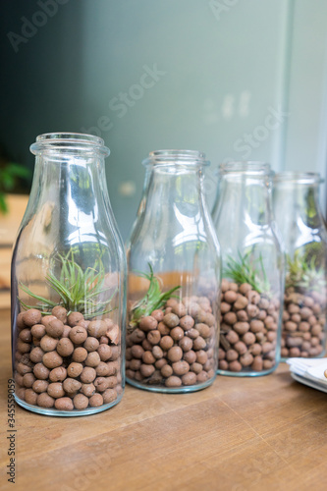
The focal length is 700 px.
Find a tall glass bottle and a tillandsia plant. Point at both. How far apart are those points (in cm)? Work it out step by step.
Tall glass bottle: pixel (69, 283), depth ~ 56.5 cm
Tillandsia plant: pixel (75, 289), depth ~ 56.3 cm
Gap across the image ~ 0.7 cm
Depth gap = 56.5 - 56.3 = 0.2 cm
Straight-line distance = sqrt(gap across the image**2 + depth gap**2) = sqrt(0.7**2 + 0.2**2) = 0.7 cm
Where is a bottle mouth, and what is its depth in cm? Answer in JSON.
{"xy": [69, 143], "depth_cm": 56.1}
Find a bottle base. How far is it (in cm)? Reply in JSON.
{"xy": [67, 412], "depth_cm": 55.7}
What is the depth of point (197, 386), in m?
0.625
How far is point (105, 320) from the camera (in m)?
0.572
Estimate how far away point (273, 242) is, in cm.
69.9
